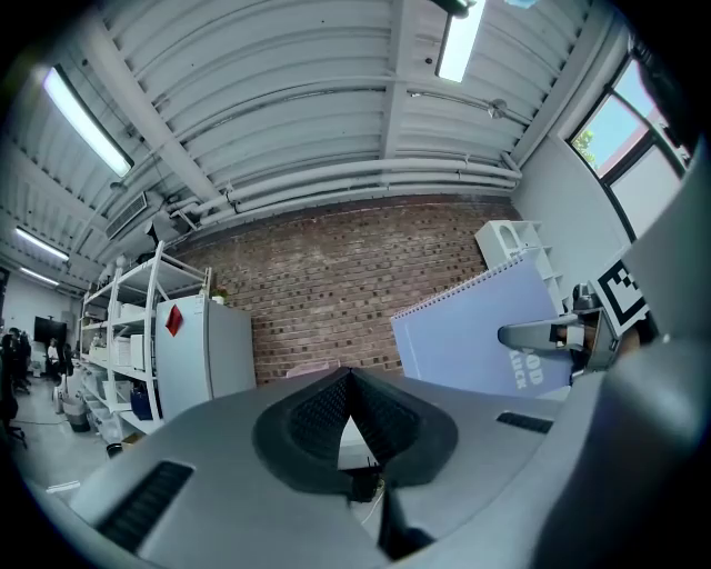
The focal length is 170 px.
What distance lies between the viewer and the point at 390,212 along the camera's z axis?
163.3cm

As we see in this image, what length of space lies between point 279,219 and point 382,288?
128.4 centimetres

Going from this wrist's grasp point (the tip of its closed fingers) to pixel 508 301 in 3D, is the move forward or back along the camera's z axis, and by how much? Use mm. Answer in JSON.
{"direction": "forward", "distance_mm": 68}

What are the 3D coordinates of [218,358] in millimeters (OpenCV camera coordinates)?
(-821, 451, 808)

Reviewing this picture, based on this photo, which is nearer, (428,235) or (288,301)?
(288,301)

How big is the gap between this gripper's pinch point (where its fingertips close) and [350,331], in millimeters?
1243

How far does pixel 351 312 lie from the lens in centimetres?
135.2

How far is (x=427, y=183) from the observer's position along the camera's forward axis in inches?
61.60

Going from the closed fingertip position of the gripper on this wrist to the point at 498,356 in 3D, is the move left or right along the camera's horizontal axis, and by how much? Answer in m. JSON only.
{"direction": "right", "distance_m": 0.188}

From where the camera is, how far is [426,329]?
10.72 inches

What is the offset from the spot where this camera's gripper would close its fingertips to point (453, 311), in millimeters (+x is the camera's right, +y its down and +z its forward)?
(149, -10, 130)

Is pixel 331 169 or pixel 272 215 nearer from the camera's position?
pixel 331 169

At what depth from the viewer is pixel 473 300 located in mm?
217

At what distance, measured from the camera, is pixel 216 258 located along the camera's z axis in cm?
153.1

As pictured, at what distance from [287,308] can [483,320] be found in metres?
1.396

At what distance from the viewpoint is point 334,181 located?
55.10 inches

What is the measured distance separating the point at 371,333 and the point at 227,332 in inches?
41.37

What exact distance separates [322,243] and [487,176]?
204.8 cm

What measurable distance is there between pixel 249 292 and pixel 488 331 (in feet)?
5.504

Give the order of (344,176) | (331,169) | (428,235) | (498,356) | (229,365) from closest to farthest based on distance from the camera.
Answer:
1. (498,356)
2. (229,365)
3. (331,169)
4. (344,176)
5. (428,235)

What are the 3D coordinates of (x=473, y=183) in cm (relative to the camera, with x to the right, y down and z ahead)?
(143.4, -120.1, 158.3)

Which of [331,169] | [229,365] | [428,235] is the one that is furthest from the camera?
[428,235]

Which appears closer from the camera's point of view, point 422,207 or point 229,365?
point 229,365

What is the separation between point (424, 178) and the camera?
1441mm

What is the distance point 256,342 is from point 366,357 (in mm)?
937

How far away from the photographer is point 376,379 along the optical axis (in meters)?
0.089

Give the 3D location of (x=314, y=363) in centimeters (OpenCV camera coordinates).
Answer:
(-30.7, 63.2, 123.9)
